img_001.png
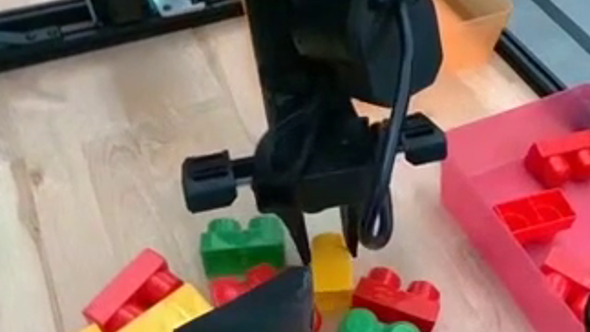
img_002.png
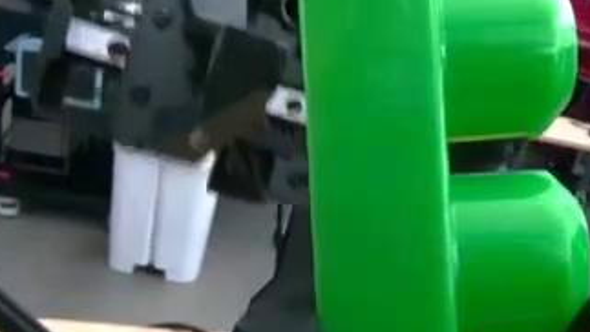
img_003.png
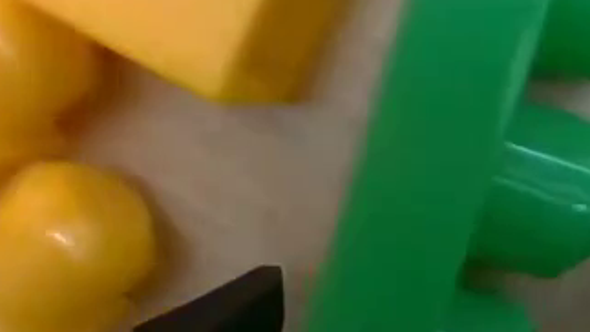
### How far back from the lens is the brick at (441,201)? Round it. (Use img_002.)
8 centimeters

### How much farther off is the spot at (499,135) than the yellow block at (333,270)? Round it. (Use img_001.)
7 centimeters

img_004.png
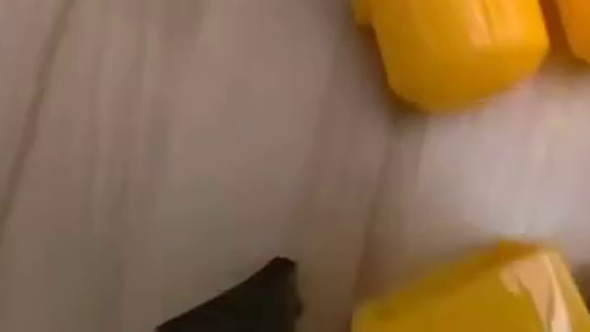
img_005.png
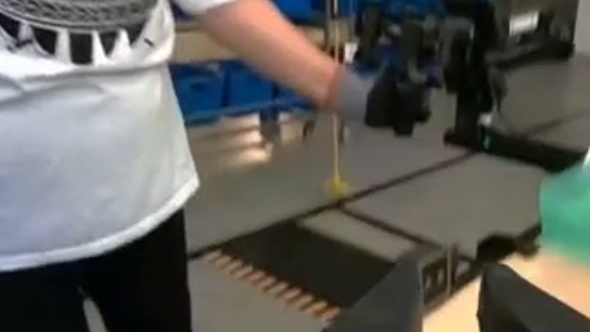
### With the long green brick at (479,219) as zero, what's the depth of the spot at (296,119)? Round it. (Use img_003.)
3 centimeters

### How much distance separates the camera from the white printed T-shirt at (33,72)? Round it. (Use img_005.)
66 centimeters

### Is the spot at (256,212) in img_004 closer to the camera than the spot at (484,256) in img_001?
Yes

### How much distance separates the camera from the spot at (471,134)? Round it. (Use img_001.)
49 centimeters

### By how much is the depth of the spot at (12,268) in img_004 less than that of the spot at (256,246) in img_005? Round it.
243 centimeters

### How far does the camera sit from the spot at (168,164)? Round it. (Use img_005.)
84 centimeters

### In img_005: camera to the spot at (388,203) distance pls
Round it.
292 centimeters

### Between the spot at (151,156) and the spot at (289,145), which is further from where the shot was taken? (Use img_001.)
The spot at (151,156)

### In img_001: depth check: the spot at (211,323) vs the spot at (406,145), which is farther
The spot at (406,145)

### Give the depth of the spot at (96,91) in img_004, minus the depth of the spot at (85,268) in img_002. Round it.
-228 centimeters

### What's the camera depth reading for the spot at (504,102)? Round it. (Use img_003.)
8 centimeters

